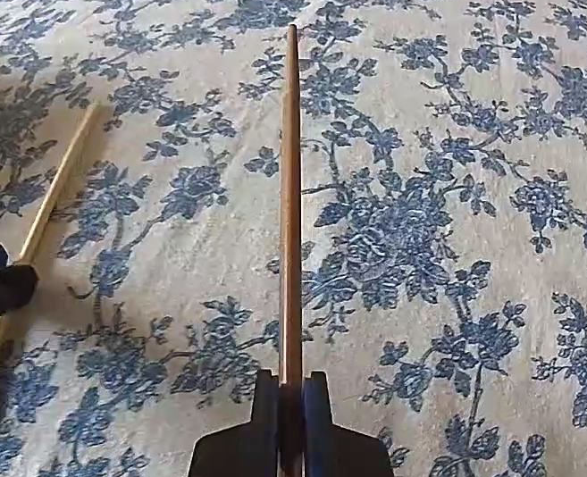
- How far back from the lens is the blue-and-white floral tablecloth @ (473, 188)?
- about 26.2 centimetres
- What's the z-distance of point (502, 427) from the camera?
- about 18.7 centimetres
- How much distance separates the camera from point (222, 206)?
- about 25.0 centimetres
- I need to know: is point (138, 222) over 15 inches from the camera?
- no
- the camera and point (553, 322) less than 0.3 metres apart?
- yes
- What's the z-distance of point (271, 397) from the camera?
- about 11.2 centimetres
